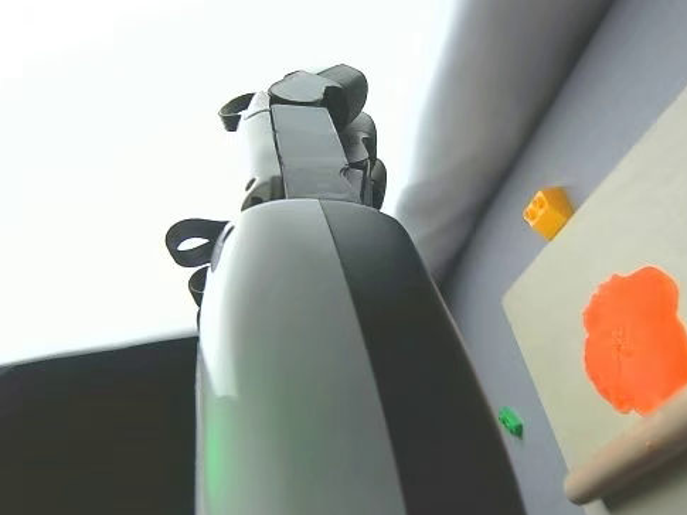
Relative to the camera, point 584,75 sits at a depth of 30cm.
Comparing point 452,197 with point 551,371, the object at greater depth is point 452,197.
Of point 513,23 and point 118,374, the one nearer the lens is point 513,23.
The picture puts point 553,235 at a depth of 34cm.
